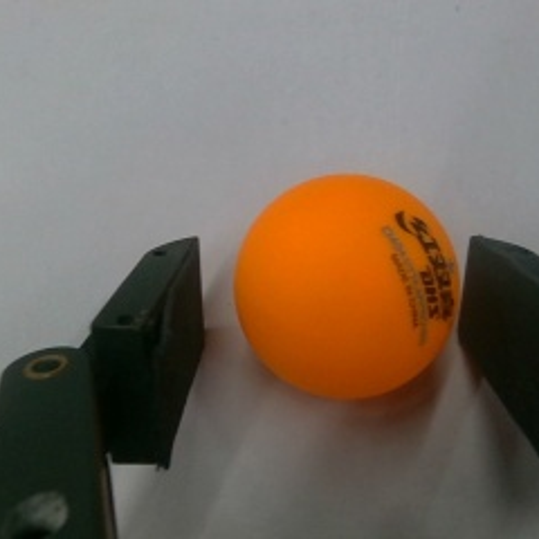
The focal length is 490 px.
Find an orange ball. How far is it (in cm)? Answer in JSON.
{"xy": [346, 288], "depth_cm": 7.2}
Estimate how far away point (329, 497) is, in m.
0.09
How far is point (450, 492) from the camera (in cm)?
9.1
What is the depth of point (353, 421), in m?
0.10
